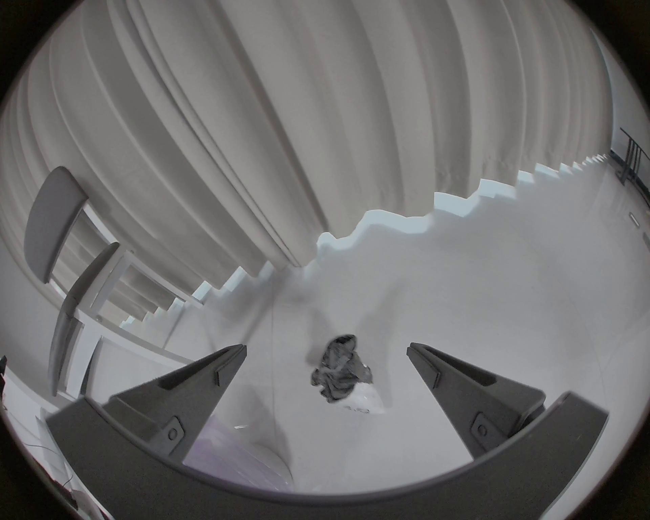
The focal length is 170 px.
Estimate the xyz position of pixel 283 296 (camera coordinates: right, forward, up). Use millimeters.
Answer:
(-126, 535, -112)

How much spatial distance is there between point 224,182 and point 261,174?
0.093 meters

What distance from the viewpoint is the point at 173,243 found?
0.466 metres

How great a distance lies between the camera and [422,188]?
16.53 inches

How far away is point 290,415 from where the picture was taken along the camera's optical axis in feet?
1.007

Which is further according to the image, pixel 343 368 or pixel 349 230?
pixel 349 230

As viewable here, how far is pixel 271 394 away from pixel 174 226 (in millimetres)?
574

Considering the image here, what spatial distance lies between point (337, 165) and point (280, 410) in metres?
0.606

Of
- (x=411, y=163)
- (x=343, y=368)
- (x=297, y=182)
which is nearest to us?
(x=343, y=368)

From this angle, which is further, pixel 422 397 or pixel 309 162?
pixel 309 162

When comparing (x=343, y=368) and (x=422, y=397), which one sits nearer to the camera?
(x=343, y=368)

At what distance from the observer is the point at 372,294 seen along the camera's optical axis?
43.2cm

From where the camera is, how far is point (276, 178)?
375mm

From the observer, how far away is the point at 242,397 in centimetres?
36.2

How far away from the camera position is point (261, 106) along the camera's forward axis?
0.998 feet

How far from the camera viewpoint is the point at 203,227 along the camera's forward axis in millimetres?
426

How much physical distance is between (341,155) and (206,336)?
2.420ft

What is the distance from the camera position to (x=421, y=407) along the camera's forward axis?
239 mm

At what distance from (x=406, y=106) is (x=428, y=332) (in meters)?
0.486

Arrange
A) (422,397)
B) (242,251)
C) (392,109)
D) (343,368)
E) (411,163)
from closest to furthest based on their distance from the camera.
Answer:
(343,368) → (422,397) → (392,109) → (411,163) → (242,251)

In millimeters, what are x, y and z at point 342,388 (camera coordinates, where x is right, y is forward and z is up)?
(27, 221, -188)

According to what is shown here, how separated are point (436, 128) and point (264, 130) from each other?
0.439 m

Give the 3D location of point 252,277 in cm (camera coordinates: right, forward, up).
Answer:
(-26.1, 60.9, -6.2)
